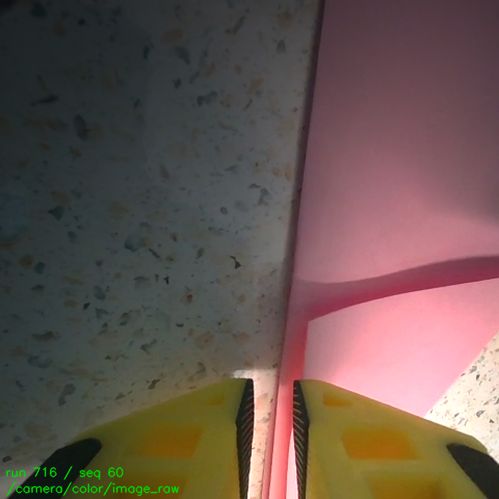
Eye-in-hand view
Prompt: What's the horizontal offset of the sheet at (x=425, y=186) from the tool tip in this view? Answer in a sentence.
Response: In the left-right direction, the sheet at (x=425, y=186) is displaced from the claw by 3.9 centimetres right.

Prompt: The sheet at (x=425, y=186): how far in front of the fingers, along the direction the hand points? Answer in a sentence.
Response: Depth-wise, along the approach, the sheet at (x=425, y=186) lies in front of the fingers by 3.3 centimetres.

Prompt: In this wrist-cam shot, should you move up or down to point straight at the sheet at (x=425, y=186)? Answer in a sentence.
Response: For pointing at the sheet at (x=425, y=186), the required shift in the wrist image is up.

